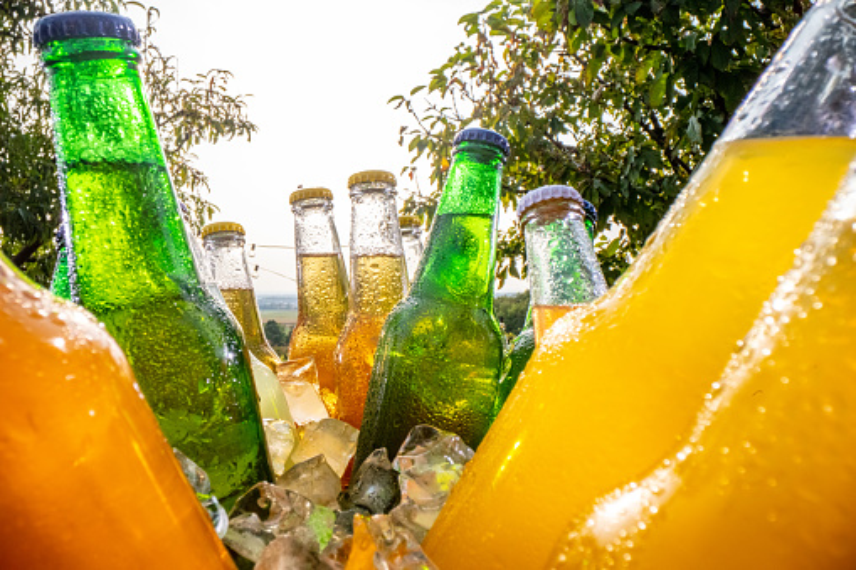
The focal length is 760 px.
**how far the glass bottle neck near (113, 174) from the blue bottle cap near (83, 27)**
1.9 in

**Give me the longest visible dimension of the blue bottle cap near (83, 27).**
1.3 in

**Camera distance of the blue bottle cap near (83, 27)?**
9.7 in

